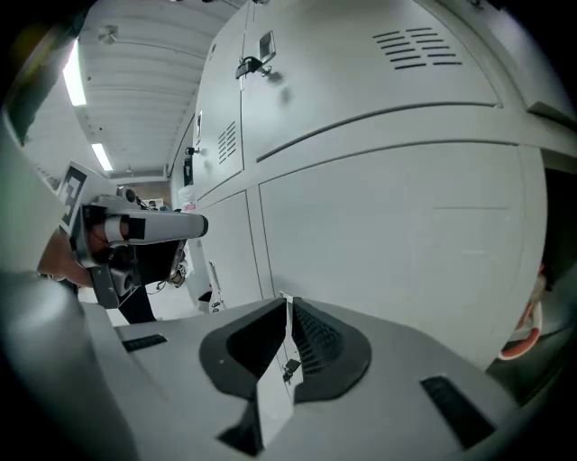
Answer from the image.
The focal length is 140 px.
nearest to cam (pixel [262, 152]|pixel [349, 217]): pixel [349, 217]
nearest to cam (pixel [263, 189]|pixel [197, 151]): pixel [263, 189]
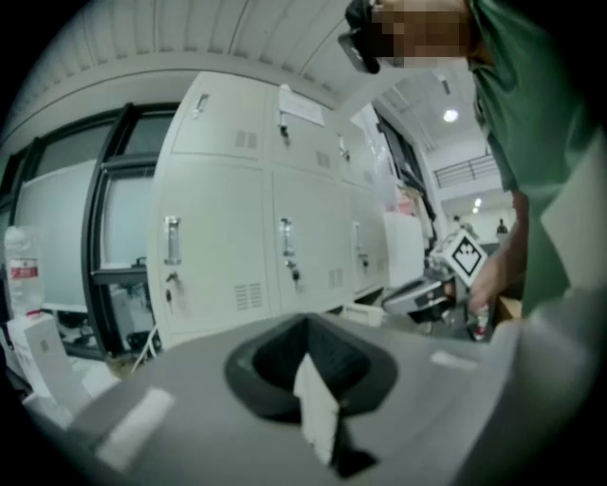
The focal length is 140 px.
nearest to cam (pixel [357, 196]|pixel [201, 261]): pixel [201, 261]
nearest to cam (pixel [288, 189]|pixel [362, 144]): pixel [288, 189]
